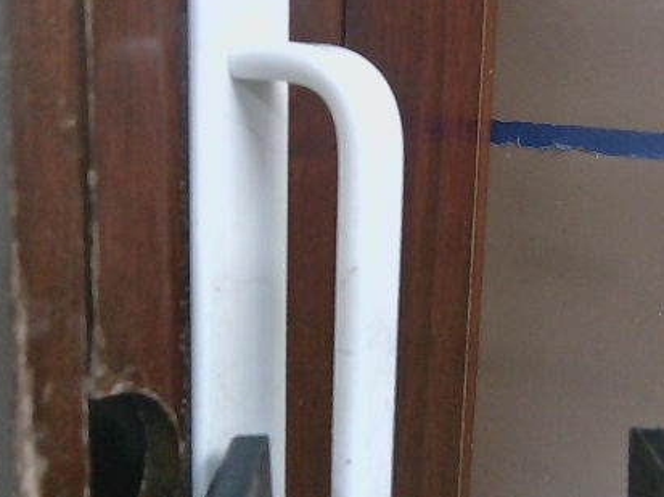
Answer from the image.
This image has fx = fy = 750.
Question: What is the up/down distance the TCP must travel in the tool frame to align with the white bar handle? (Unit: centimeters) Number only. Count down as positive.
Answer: -8.3

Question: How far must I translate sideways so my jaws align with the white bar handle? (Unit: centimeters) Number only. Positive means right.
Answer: -3.8

